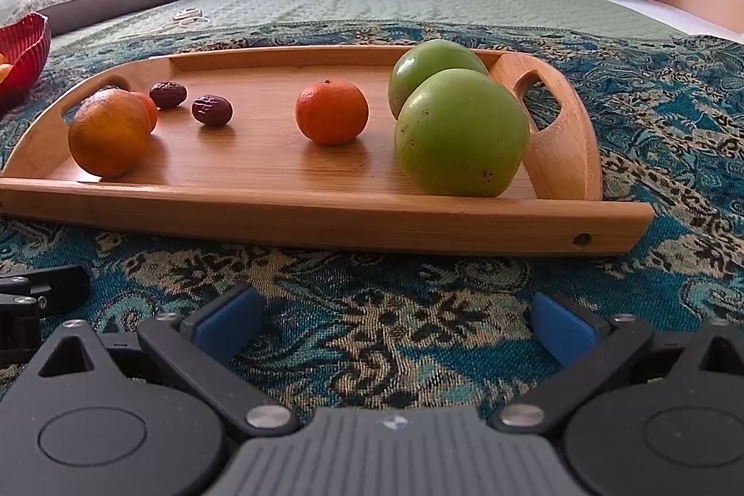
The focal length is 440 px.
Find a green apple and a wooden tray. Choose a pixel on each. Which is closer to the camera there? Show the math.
Green apple: pixel (432, 56), depth ≈ 22.3 cm
Wooden tray: pixel (361, 208), depth ≈ 16.4 cm
Comparison: 16.4 < 22.3
Closer: wooden tray
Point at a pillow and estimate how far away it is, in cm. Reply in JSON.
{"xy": [87, 1], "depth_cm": 101.6}
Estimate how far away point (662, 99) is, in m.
0.331
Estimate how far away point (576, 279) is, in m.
0.162
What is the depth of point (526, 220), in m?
0.161
